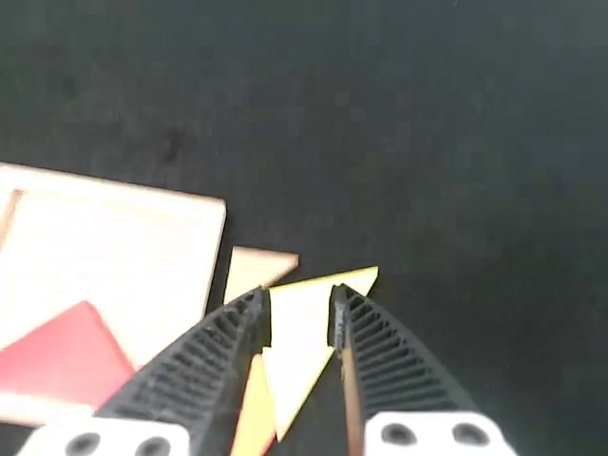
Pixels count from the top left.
**Tell me how far into the scene the yellow triangle seen at (x=302, y=347) sits, measured from the camera. In meters, please. Digits only.**
0.213

**Say the depth of pixel (x=453, y=65). In meters, please. Digits only.**
0.267

**Give me the depth of pixel (x=370, y=252). In meters, please. Digits only.**
0.229

**From the camera, how far is pixel (x=508, y=296) (meters)? Digits only.**
0.230

**Given 0.5 m, is pixel (x=600, y=117) nearer the camera than that? Write 1 for yes and 0 for no.**
1

